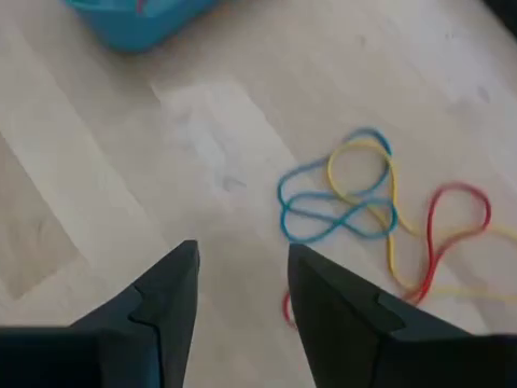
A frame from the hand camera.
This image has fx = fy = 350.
In this image, how far are the gripper's fingertips from the teal basket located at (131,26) (centimeters)? Format: JSON
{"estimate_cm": 14.4}
